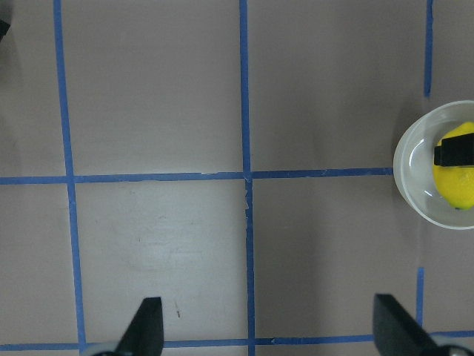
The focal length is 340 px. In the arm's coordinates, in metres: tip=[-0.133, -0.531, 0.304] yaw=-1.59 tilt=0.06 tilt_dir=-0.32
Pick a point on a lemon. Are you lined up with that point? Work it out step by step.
Lemon: at (453, 181)
Where the gripper would land: (246, 208)
Offset right in the image ≈ 0.243 m
Offset up in the image ≈ 0.036 m
Image right, in the arm's axes = (cos(yaw), sin(yaw)) = (cos(-1.59), sin(-1.59)) = (-0.019, -1.000)
Image up, in the arm's axes = (-sin(yaw), cos(yaw)) = (1.000, -0.019)
Move = offset right · image right + offset up · image up = 0.243 · (-0.019, -1.000) + 0.036 · (1.000, -0.019) = (0.031, -0.244) m
Goal = tip + move = (-0.133, -0.531) + (0.031, -0.244) = (-0.102, -0.775) m
Distance to move = √(0.031² + (-0.244)²) = 0.246 m
Lined up (within 0.02 m)? 0.246 ≥ 0.02, so no
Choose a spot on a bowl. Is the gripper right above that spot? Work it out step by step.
Bowl: at (415, 147)
Where the gripper would land: (246, 208)
Offset right in the image ≈ 0.231 m
Offset up in the image ≈ 0.077 m
Image right, in the arm's axes = (cos(yaw), sin(yaw)) = (cos(-1.59), sin(-1.59)) = (-0.019, -1.000)
Image up, in the arm's axes = (-sin(yaw), cos(yaw)) = (1.000, -0.019)
Move = offset right · image right + offset up · image up = 0.231 · (-0.019, -1.000) + 0.077 · (1.000, -0.019) = (0.073, -0.232) m
Goal = tip + move = (-0.133, -0.531) + (0.073, -0.232) = (-0.060, -0.763) m
Distance to move = √(0.073² + (-0.232)²) = 0.243 m
Lined up (within 0.02 m)? 0.243 ≥ 0.02, so no
